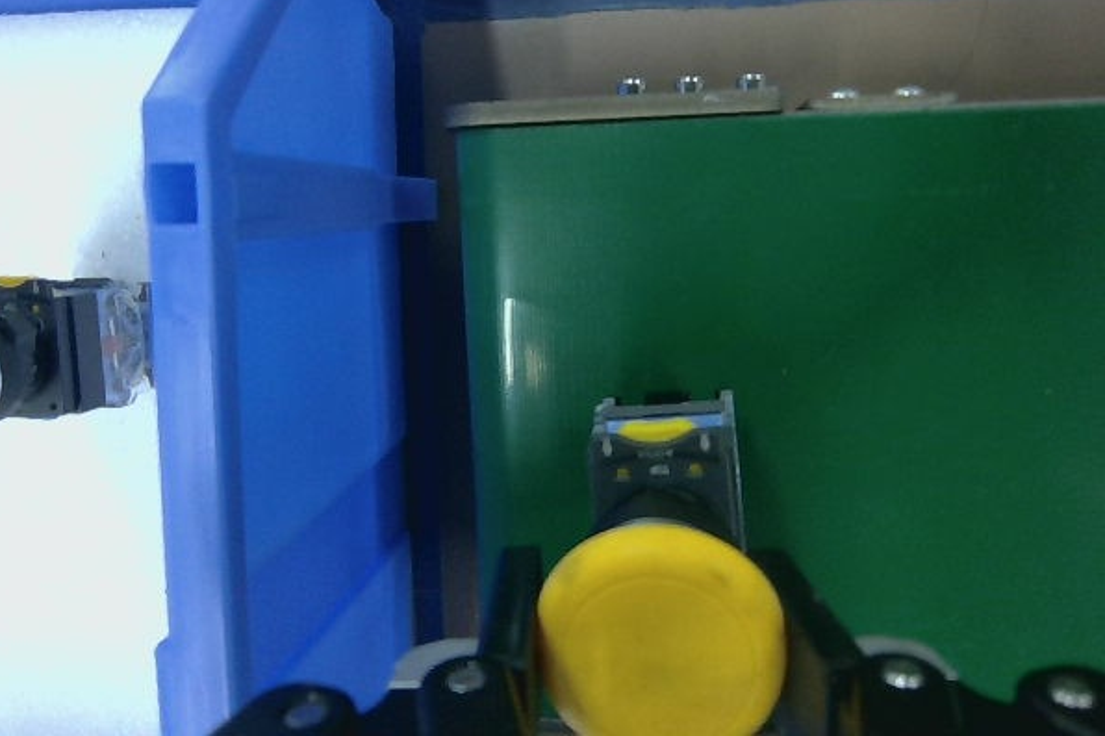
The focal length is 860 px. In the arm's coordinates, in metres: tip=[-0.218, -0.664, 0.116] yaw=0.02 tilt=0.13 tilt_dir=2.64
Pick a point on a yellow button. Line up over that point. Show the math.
Yellow button: at (660, 620)
Going straight down, the gripper lands at: (653, 521)
Gap right in the image ≈ 0.004 m
Gap up in the image ≈ 0.011 m, after correcting for the viewing angle (in raw pixels, the point is below the landing spot)
Image right, in the arm's axes = (cos(yaw), sin(yaw)) = (cos(0.02), sin(0.02)) = (1.000, 0.020)
Image up, in the arm's axes = (-sin(yaw), cos(yaw)) = (-0.020, 1.000)
Move = gap right × image right + gap up × image up = 0.004 × (1.000, 0.020) + 0.011 × (-0.020, 1.000) = (0.004, 0.011) m
Goal = tip + move = (-0.218, -0.664) + (0.004, 0.011) = (-0.214, -0.653) m
Distance to move = √(0.004² + 0.011²) = 0.012 m
Already lined up (within 0.02 m)? 0.012 < 0.02, so yes
